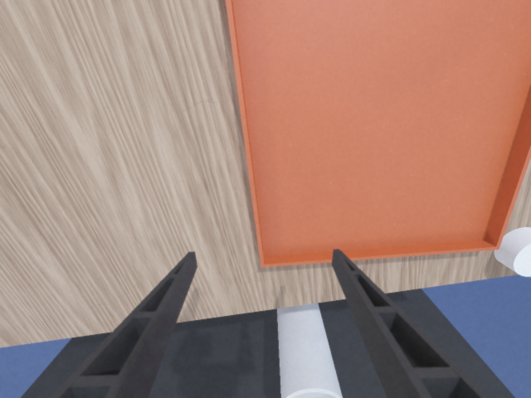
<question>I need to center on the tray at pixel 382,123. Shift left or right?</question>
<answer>right</answer>
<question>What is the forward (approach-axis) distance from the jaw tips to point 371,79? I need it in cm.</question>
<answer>7.8 centimetres</answer>
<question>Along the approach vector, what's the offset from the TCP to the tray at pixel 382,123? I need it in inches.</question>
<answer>3.1 inches</answer>
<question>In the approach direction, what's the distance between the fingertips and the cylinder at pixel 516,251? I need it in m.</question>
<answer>0.061 metres</answer>
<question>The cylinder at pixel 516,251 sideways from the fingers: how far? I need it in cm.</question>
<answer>24.7 centimetres right</answer>
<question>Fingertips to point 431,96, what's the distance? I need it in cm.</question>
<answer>18.6 centimetres</answer>
